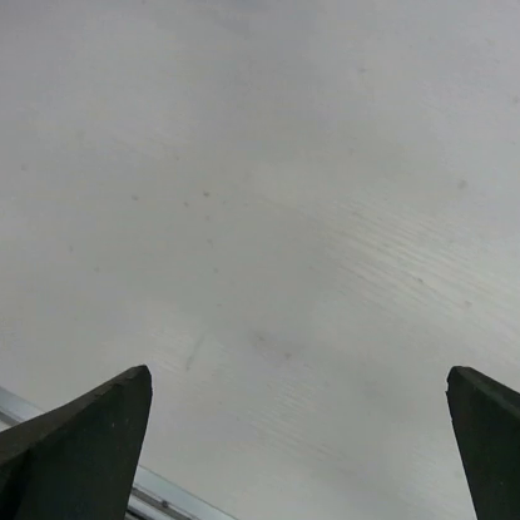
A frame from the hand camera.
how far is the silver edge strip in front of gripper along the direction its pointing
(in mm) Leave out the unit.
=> 37
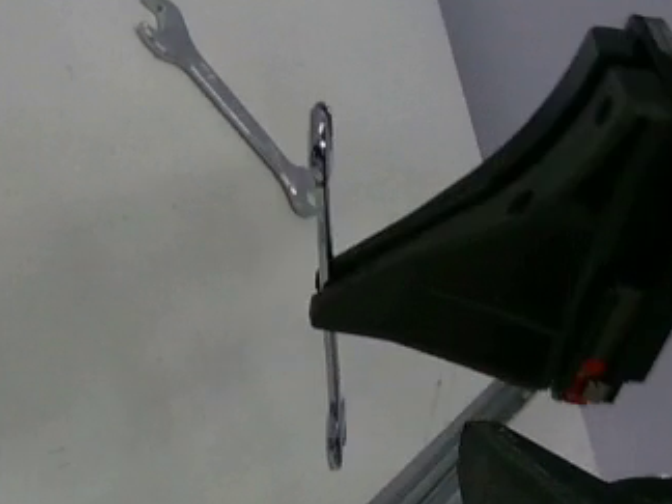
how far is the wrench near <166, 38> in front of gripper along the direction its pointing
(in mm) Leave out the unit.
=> 296
